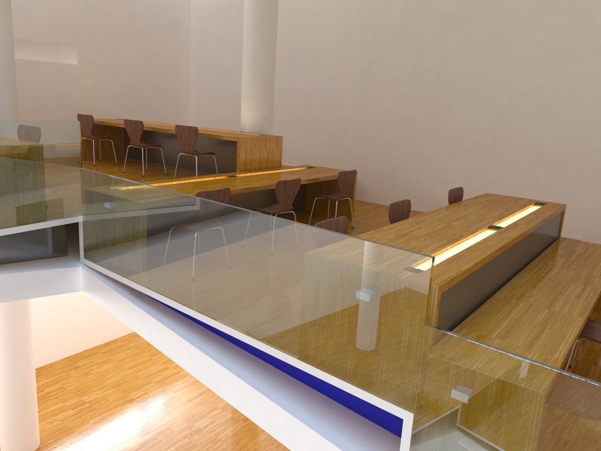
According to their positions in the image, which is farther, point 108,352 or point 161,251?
point 108,352

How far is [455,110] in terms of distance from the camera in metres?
6.83

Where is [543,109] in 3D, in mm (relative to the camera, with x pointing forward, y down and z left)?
(6212, -1383, -2896)

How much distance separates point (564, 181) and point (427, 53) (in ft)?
7.90

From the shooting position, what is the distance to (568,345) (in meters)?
2.62

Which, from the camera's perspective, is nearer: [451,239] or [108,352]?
[451,239]

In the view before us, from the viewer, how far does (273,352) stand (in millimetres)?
3036

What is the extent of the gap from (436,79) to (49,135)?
4.91 m

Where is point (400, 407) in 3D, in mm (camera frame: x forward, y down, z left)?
(2507, 875, -482)

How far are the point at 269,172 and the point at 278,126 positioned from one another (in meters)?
2.79

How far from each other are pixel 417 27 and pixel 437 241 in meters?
4.67

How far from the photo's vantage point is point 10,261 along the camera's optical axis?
4.15m

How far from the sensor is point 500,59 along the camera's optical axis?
6.41 meters

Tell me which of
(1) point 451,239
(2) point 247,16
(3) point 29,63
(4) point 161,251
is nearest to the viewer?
(1) point 451,239

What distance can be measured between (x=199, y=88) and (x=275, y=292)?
291 inches

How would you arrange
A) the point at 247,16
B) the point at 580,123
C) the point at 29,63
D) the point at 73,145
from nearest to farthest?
the point at 73,145 → the point at 580,123 → the point at 247,16 → the point at 29,63

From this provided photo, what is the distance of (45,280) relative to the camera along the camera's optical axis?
4.14 metres

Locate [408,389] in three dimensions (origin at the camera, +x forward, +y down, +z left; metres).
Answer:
(2.46, 0.77, -0.51)

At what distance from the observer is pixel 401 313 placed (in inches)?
95.6

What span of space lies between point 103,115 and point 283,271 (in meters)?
6.61

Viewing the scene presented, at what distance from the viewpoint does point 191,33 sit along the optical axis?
9.46 metres

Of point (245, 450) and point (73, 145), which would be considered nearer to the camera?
point (73, 145)

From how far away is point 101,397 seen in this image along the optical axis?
24.8 feet
